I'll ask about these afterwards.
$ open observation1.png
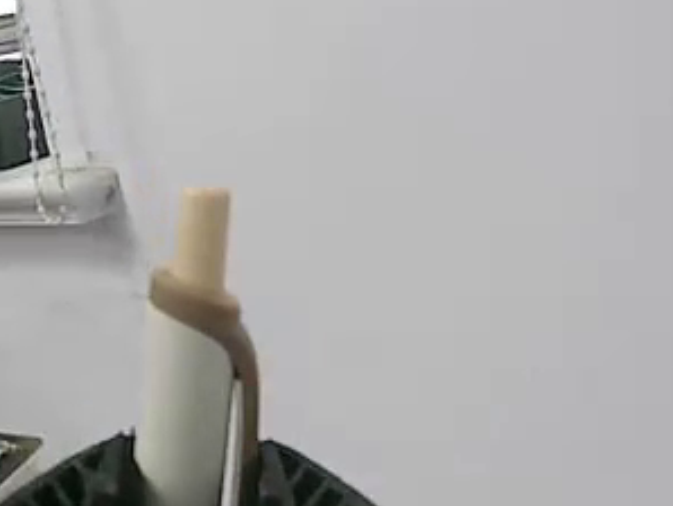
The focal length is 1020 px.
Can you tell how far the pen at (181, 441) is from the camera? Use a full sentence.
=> The picture puts the pen at (181, 441) at a depth of 121 mm.
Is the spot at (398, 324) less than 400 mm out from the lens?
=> no
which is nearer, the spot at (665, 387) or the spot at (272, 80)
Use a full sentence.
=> Between the spot at (665, 387) and the spot at (272, 80), the one closer to the camera is the spot at (665, 387).
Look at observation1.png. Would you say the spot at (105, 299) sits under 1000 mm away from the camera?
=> yes
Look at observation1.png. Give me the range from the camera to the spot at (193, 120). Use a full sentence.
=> The spot at (193, 120) lies at roughly 669 mm from the camera.
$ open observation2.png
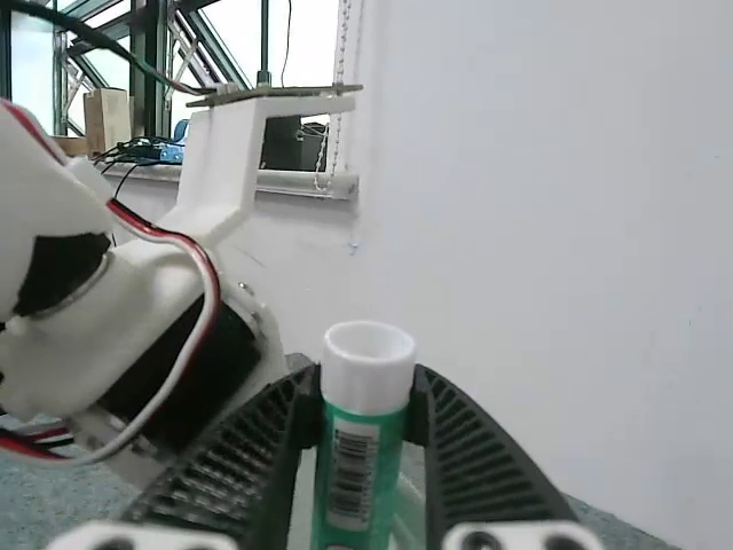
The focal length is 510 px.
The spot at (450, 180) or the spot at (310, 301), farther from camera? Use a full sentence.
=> Of the spot at (450, 180) and the spot at (310, 301), the more distant from the viewpoint is the spot at (310, 301).
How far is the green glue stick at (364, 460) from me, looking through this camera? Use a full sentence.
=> The estimated depth of the green glue stick at (364, 460) from the camera is 116 mm.
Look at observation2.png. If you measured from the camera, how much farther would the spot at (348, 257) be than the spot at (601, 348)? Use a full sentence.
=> The distance from the camera to the spot at (348, 257) exceeds that to the spot at (601, 348) by 247 mm.
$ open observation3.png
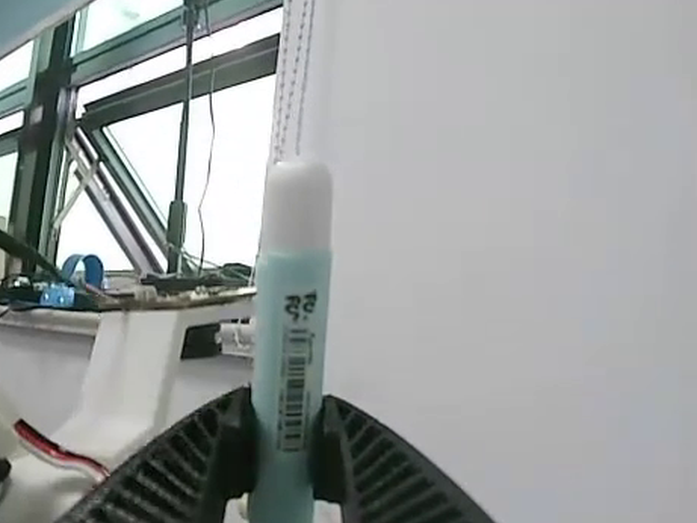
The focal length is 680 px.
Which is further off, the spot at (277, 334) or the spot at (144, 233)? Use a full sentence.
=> Ranking the spot at (277, 334) and the spot at (144, 233) by depth, the farther comes out as the spot at (144, 233).
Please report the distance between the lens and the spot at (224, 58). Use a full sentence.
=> From where the picture was taken, the spot at (224, 58) is about 1256 mm away.
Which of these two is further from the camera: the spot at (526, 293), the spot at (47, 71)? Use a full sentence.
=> Between the spot at (47, 71) and the spot at (526, 293), the one that lies farther from the camera is the spot at (47, 71).
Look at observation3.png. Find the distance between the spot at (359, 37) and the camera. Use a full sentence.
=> Measured from the camera, the spot at (359, 37) is 717 mm away.
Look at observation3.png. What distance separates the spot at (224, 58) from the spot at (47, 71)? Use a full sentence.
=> distance from the spot at (224, 58) to the spot at (47, 71) is roughly 759 mm
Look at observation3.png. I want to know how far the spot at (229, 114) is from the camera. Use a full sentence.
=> Along the camera's viewing axis, the spot at (229, 114) is 1225 mm out.
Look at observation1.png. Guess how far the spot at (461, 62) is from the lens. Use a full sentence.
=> The spot at (461, 62) lies at roughly 538 mm from the camera.
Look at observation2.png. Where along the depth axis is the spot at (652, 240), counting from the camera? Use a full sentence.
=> The camera sees the spot at (652, 240) at a depth of 436 mm.
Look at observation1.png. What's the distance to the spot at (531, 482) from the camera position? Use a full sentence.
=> The spot at (531, 482) lies at roughly 587 mm from the camera.
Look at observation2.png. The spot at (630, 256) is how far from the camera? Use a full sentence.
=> The spot at (630, 256) appears at a camera distance of 449 mm.
